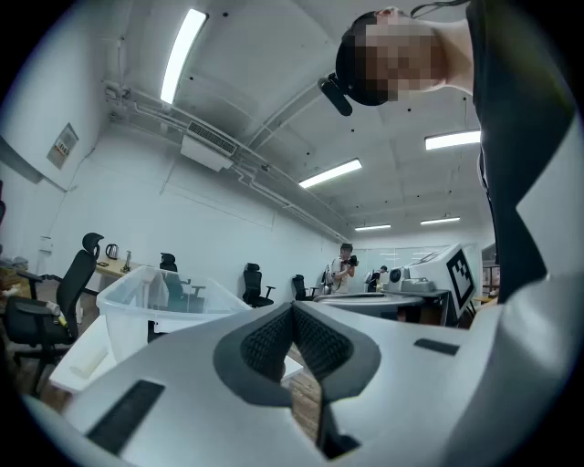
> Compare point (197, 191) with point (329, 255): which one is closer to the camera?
Point (197, 191), I think.
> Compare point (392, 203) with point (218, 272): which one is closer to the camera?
Point (218, 272), I think.
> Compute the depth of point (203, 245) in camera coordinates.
Depth: 238 centimetres.
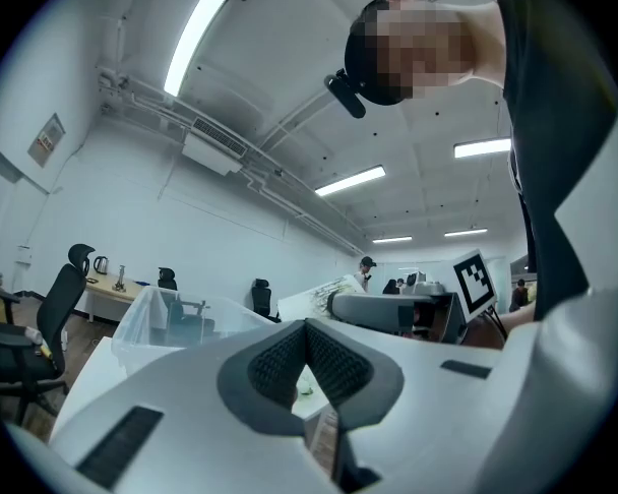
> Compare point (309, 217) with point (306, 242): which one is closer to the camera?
Point (309, 217), I think.
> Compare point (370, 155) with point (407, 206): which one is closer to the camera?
Point (370, 155), I think.
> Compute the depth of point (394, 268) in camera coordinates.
Depth: 500 centimetres.
